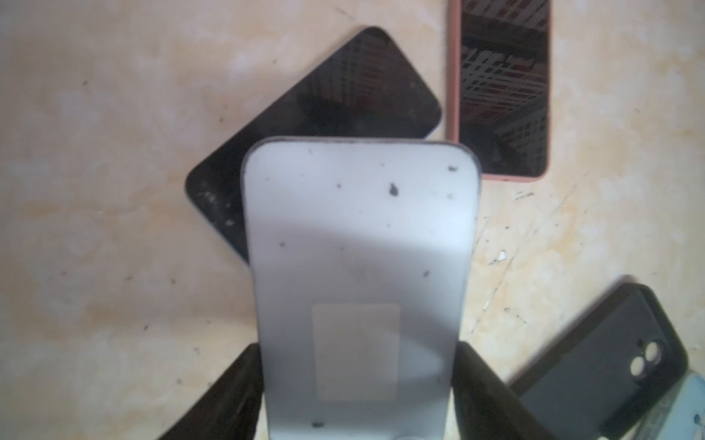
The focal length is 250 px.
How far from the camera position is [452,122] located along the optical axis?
0.161 meters

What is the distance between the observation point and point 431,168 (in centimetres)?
7.3

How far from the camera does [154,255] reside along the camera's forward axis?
0.435 ft

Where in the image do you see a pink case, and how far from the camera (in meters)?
[503,87], 0.168 meters

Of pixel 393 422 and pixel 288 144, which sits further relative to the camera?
pixel 393 422

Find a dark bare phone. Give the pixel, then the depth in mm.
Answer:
[343,99], 147 mm

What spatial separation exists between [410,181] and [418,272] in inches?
1.09

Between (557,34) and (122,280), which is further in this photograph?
(557,34)

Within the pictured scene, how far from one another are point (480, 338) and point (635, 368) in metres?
0.139

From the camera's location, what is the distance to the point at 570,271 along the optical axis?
18.4 cm

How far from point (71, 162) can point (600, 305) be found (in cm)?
34.9

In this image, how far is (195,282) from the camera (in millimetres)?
136

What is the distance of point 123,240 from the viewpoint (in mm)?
130

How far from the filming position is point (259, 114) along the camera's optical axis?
0.138 meters

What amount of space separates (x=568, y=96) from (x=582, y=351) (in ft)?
0.582

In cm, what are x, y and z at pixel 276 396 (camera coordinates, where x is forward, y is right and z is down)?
(9.4, -3.1, 6.3)

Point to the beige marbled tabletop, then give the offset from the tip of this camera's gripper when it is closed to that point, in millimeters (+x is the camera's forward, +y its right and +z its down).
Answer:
(114, 191), offset (36, -128, -64)

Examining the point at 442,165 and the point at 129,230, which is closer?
the point at 442,165

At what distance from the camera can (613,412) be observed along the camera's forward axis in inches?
7.30

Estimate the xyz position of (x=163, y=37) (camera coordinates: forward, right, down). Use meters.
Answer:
(0.137, -0.108, -0.094)
